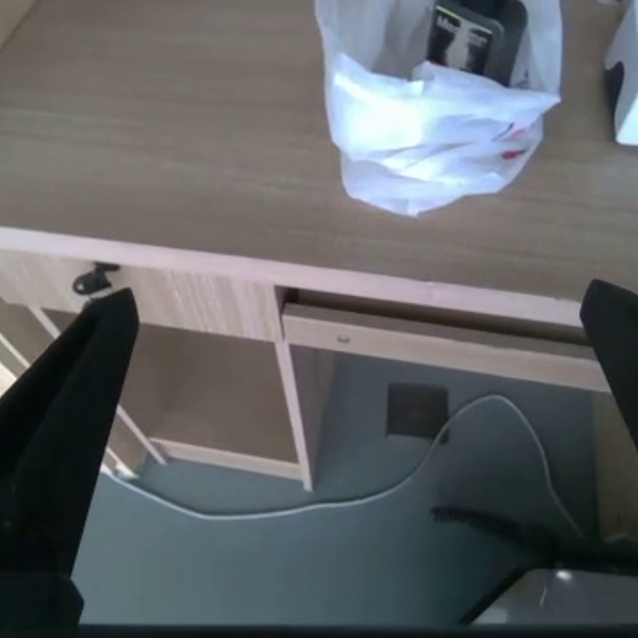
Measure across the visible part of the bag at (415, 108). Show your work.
True size ~ 14.5 cm
Edge pixels: (326, 108), (552, 108)
Apparent size = 552 - 326 = 226 px
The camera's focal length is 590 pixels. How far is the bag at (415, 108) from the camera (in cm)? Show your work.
Depth = focal length * true size / apparent size = 590 * 14.5 / 226 = 37.9 cm
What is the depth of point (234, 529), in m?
0.920
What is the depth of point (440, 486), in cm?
93.6
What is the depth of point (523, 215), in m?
0.399
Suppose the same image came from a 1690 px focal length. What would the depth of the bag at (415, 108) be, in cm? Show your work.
Depth = focal length * true size / apparent size = 1690 * 14.5 / 226 = 108.4 cm
